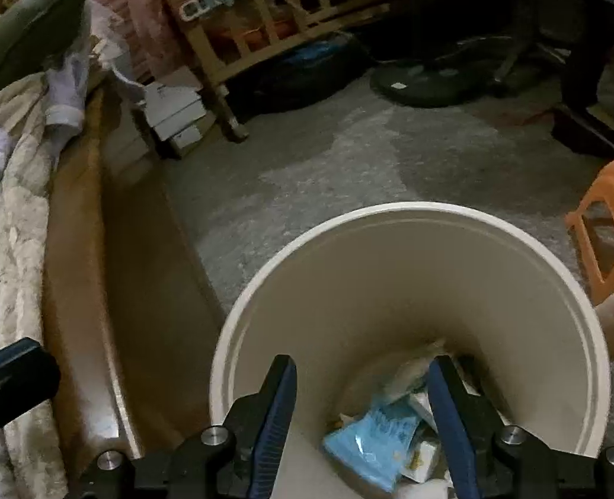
Judging by eye, the point at (250, 241) is 819 mm from the camera.
Of the point at (517, 308) and the point at (245, 164), the more remote from the camera is the point at (245, 164).
The point at (233, 439) lies at roughly 76 mm from the camera.
Measured point to point, the point at (575, 407) and the point at (214, 195) are 916 mm apart.
The point at (575, 407) appears at a camera distance of 178 mm.
Seen from the camera, the point at (103, 24) lies at a depth of 631 mm.
The camera sees the point at (214, 195) at a depth of 950 mm.
